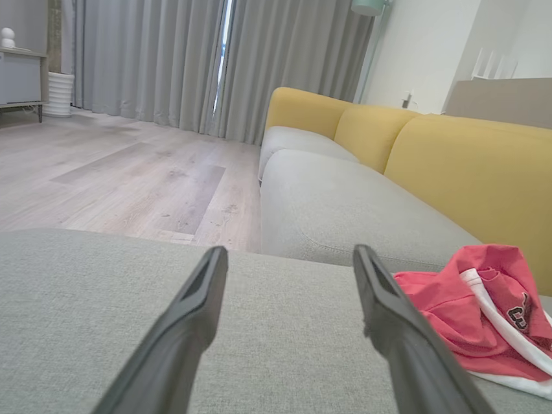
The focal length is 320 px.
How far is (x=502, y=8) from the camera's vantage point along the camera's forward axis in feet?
5.353

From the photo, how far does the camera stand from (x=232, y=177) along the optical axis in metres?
2.195

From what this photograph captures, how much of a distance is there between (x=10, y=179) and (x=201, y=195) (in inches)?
32.74

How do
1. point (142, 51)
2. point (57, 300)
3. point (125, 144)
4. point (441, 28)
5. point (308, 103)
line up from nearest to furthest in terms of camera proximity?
point (57, 300) < point (441, 28) < point (125, 144) < point (308, 103) < point (142, 51)

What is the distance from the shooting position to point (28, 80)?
227.4cm

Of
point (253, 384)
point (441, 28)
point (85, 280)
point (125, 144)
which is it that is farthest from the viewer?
point (125, 144)

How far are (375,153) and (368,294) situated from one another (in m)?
1.834

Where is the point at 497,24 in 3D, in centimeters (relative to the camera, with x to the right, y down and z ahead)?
(117.5, -97.1, 165.9)

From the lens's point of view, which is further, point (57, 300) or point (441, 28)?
point (441, 28)

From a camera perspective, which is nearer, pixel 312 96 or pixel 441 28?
pixel 441 28

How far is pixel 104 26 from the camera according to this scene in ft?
10.670

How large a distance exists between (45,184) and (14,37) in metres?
1.795

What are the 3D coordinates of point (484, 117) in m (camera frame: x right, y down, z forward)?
(0.986, -0.425, 1.474)

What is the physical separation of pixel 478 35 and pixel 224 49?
2.482m

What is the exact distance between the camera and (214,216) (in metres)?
1.497

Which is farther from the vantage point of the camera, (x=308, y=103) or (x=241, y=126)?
(x=241, y=126)

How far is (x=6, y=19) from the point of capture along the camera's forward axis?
238.9 cm

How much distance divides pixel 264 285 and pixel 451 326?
7.67 inches

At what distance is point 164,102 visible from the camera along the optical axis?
3528 millimetres

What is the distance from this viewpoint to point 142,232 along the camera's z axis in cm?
120.3

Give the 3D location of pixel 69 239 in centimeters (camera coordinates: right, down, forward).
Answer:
(-25.7, 4.0, 39.7)

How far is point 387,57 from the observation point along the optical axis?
9.341 ft

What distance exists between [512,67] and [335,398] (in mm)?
2071
